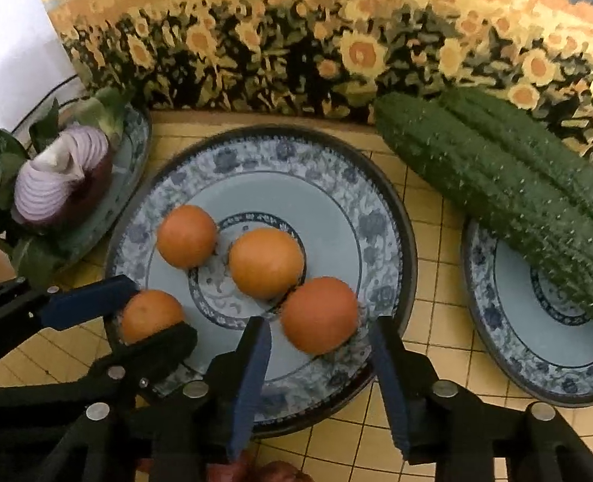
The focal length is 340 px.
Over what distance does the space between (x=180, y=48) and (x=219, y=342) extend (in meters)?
0.20

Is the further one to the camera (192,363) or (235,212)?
(235,212)

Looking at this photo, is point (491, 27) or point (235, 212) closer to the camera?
point (491, 27)

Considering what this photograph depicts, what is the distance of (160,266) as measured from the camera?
190mm

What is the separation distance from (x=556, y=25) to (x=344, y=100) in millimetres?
144

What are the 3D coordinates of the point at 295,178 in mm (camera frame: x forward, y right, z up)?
(198, -1, 37)

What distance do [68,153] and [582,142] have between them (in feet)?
1.16

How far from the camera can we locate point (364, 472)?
0.13 metres

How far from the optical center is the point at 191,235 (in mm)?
165

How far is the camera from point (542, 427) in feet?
0.18

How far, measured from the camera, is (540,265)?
0.12 meters

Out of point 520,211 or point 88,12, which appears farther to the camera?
point 88,12

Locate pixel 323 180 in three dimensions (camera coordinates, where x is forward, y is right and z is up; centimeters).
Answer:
(19.1, 1.5, 3.5)

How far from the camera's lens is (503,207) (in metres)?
0.12

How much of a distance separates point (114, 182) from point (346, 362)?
0.683ft

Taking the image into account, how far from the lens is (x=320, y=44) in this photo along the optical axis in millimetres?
175

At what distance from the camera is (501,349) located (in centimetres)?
13.2
